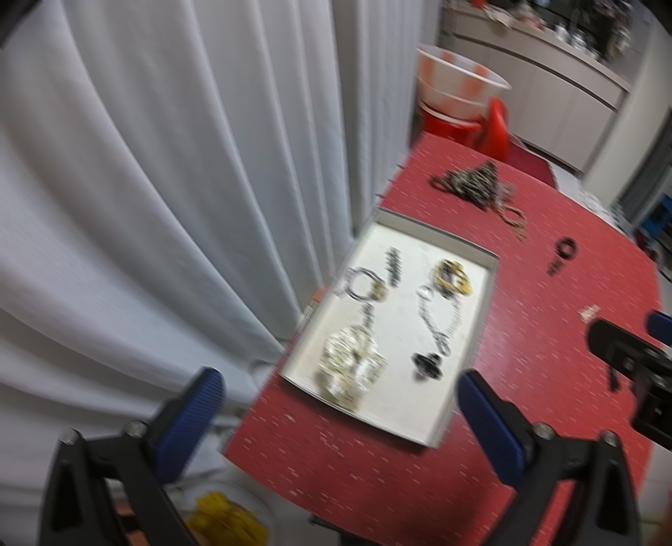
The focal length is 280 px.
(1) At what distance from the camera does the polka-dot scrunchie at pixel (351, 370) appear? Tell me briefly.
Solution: Approximately 312 millimetres.
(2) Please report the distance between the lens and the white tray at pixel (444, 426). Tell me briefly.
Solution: Close to 270 millimetres.
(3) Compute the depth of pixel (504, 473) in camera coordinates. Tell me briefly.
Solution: 59 millimetres from the camera.
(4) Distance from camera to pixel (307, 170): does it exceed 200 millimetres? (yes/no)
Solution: yes
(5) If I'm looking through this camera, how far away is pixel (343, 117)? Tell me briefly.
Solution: Close to 665 millimetres.
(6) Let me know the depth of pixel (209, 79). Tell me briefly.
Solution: Depth: 236 millimetres.
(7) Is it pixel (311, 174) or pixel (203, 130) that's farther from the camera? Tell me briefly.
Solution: It would be pixel (311, 174).
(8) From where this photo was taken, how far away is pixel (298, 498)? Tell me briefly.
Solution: Roughly 259 millimetres from the viewpoint.
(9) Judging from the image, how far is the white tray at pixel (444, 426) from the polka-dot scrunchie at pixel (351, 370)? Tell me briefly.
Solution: I'd say 131 millimetres.
